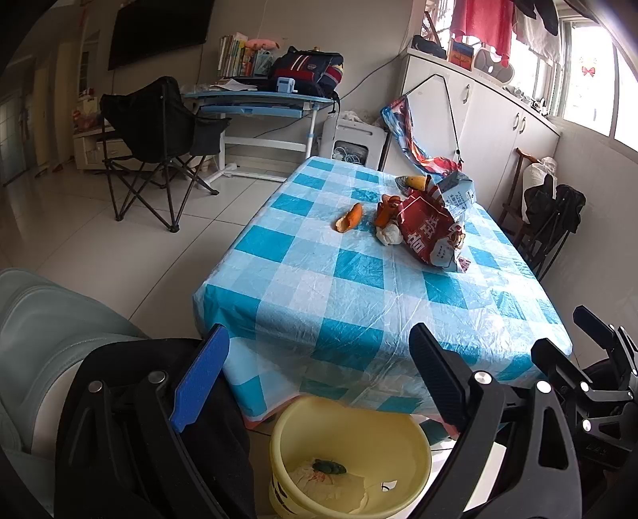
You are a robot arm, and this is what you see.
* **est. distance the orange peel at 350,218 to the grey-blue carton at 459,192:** 170 mm
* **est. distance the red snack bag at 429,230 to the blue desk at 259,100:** 1133 mm
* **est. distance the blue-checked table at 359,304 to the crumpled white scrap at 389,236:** 128 mm
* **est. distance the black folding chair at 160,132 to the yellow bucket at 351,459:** 1156 mm
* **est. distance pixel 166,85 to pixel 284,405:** 999 mm
